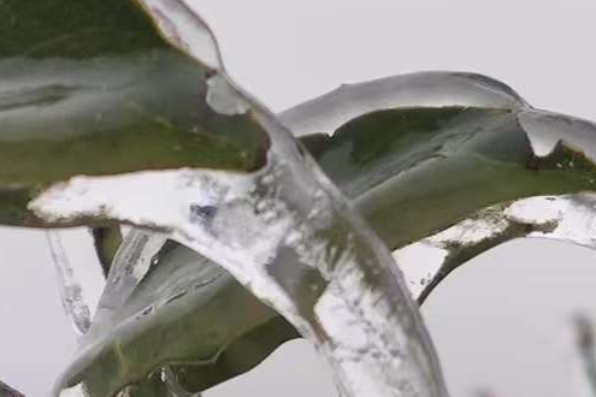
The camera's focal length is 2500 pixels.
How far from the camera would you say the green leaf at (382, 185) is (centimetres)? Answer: 22.3 cm
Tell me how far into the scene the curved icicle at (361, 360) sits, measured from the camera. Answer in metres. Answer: 0.182 m
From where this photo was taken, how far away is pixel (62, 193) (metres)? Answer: 0.184 m
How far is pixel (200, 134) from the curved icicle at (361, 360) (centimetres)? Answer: 2.0 cm
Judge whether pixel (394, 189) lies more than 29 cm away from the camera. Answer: nope
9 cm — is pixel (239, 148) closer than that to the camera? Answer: nope
